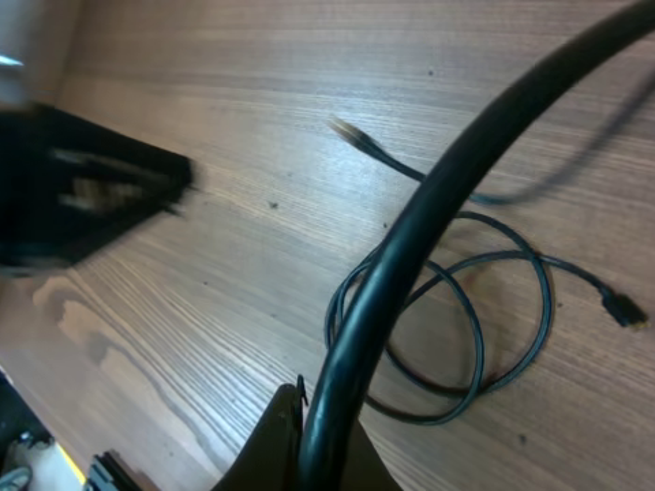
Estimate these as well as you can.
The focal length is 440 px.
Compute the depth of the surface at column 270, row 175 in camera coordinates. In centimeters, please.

46.1 centimeters.

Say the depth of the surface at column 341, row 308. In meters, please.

0.399 meters.

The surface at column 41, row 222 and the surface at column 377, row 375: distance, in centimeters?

27.8 centimeters.

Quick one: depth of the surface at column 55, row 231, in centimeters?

19.6 centimeters.

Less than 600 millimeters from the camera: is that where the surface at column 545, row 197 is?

Yes.

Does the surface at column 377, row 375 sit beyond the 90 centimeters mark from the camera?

No.

